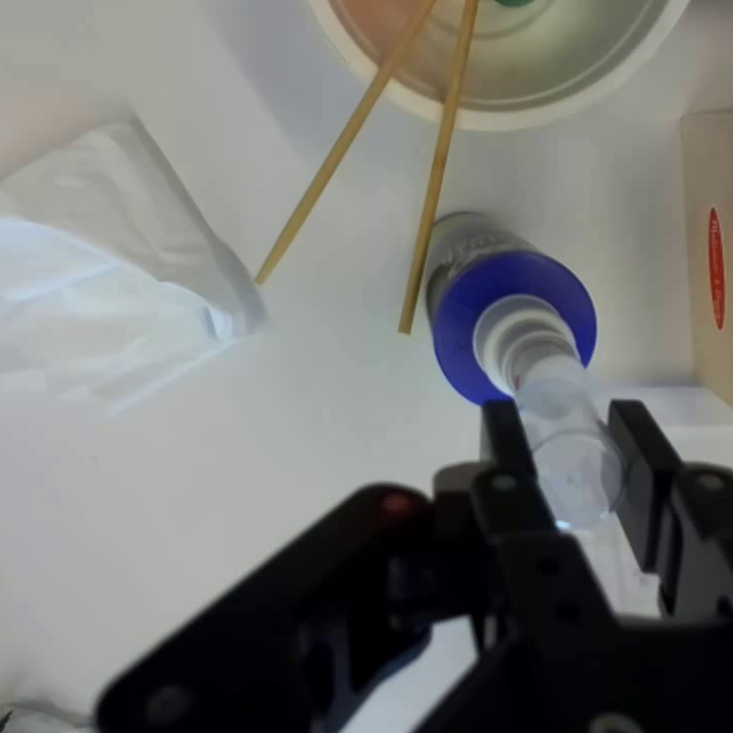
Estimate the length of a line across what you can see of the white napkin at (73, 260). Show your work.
Real size ≈ 11.6 cm
Endpoints: (26, 166), (142, 396)
Size in the image = √((142 - 26)² + (396 - 166)²) = 258 px
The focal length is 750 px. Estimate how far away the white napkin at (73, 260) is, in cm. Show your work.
Distance from the camera = focal length × real size / size in the image = 750 × 11.6 / 258 = 33.7 cm
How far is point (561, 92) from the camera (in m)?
0.291
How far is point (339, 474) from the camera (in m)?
0.390
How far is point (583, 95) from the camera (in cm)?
28.6
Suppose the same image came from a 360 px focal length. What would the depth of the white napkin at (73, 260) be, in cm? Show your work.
Distance from the camera = focal length × real size / size in the image = 360 × 11.6 / 258 = 16.2 cm
